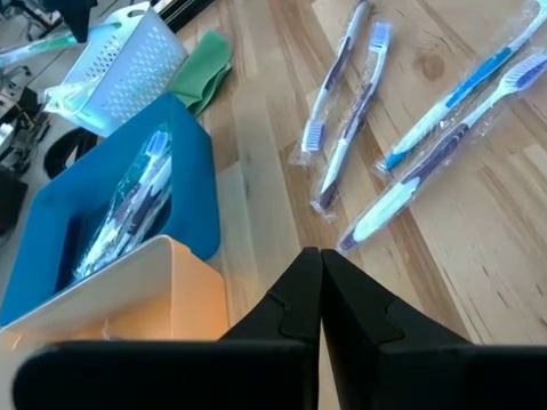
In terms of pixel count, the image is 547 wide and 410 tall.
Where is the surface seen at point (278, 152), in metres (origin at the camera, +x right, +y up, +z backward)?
(0.005, 0.051, -0.358)

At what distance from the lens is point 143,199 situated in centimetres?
41.0

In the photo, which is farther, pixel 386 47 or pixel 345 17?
pixel 345 17

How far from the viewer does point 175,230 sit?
0.302m

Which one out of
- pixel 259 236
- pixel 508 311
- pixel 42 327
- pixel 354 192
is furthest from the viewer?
pixel 42 327

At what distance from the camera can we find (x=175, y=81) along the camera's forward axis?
52.6 cm

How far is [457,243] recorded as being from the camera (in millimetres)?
225

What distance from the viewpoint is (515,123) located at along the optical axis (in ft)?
0.777

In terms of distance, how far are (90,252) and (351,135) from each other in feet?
1.082

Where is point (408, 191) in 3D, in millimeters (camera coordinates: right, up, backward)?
(92, 9, -250)

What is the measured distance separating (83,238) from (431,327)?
51.3cm

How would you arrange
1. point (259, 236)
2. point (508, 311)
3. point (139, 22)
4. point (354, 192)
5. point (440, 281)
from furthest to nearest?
1. point (139, 22)
2. point (259, 236)
3. point (354, 192)
4. point (440, 281)
5. point (508, 311)

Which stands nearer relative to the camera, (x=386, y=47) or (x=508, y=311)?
(x=508, y=311)

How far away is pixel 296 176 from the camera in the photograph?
330mm

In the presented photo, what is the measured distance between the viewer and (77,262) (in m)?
0.474

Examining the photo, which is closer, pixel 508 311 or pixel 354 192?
pixel 508 311

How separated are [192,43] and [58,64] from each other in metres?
4.659

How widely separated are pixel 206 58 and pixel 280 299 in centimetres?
49.5

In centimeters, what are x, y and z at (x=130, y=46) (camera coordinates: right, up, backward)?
(-18.9, 21.0, -49.4)

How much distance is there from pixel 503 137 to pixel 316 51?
8.78 inches

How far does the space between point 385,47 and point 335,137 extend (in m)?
0.093

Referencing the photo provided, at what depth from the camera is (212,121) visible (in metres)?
0.450

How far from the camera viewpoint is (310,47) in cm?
40.4
